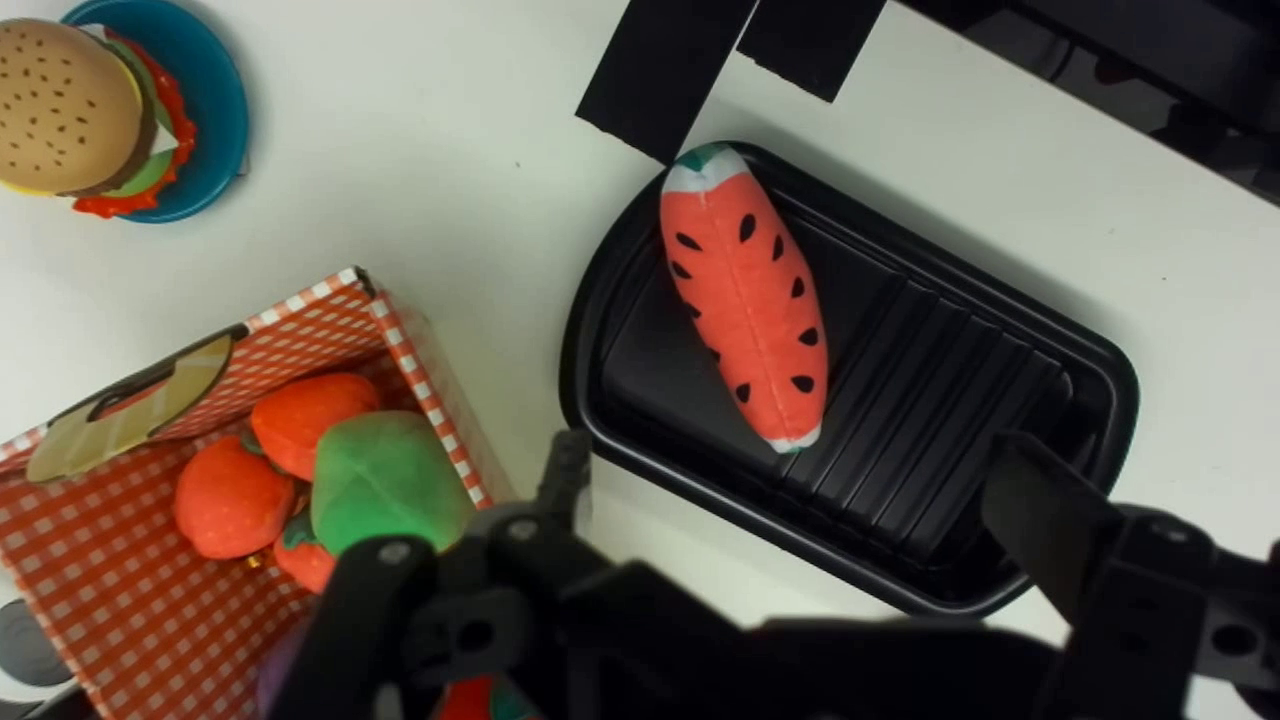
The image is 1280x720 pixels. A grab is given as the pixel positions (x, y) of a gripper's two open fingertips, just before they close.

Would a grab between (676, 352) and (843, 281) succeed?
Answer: Yes

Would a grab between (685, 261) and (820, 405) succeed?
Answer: No

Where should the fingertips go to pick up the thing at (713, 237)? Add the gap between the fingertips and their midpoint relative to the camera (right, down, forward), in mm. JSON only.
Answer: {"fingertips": [[677, 357], [836, 249]], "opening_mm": 82, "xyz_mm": [49, -25, 317]}

